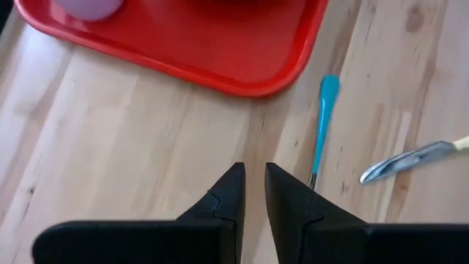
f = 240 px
If you crop this photo from the bottom edge upward, is the cup at pixel (90, 10) the last of the two to be cut away, compared with the knife at pixel (432, 152)?
a: no
b: yes
Answer:
b: yes
For a person facing the camera, which one is on their left, the cup at pixel (90, 10) or the knife at pixel (432, 152)?
a: the knife
b: the cup
Answer:
a: the knife
Pushing the cup at pixel (90, 10) rightward: does that bring it nearer the image centre?
a: no
b: yes
Answer:
b: yes
Would the knife at pixel (432, 152) have to move rightward in the picture to reach its centre?
a: yes
b: no
Answer:
b: no
Suppose you tipped the photo onto its side so its top edge faced right. Which of the knife at pixel (432, 152) or the cup at pixel (90, 10) would sit nearer the right edge?
a: the cup
b: the knife
Answer:
a: the cup
